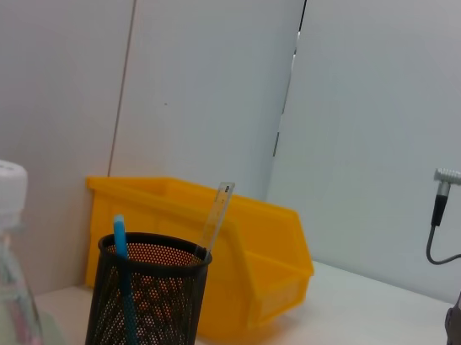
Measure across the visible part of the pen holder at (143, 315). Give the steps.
Physical size ≈ 7.5 cm
Edge pixels: (90, 310), (197, 325)
Apparent size = √((197 - 90)² + (325 - 310)²) = 108 px
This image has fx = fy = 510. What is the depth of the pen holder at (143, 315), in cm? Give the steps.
Depth = focal length × physical size / apparent size = 510 × 7.5 / 108 = 35.4 cm
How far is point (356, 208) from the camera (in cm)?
85.3
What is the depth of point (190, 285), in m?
0.350
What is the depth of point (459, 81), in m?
0.770
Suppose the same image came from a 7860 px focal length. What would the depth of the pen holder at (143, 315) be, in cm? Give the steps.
Depth = focal length × physical size / apparent size = 7860 × 7.5 / 108 = 545.8 cm
